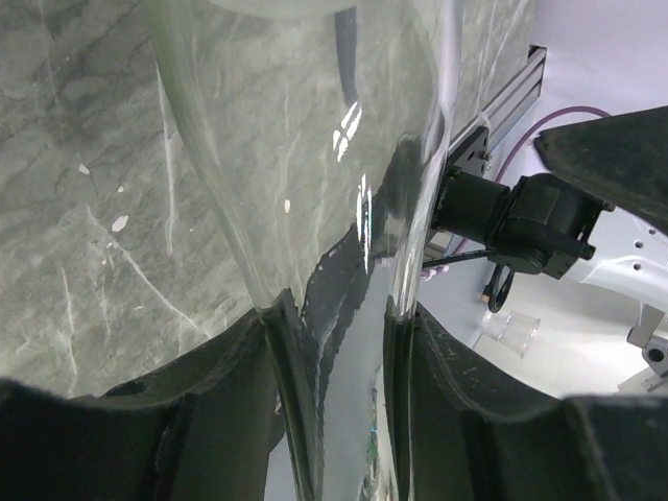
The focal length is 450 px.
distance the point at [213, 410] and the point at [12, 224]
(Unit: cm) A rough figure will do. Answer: About 14cm
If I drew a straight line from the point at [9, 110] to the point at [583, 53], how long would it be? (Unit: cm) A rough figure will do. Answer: About 62cm
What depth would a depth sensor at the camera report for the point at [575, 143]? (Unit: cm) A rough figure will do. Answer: About 14cm
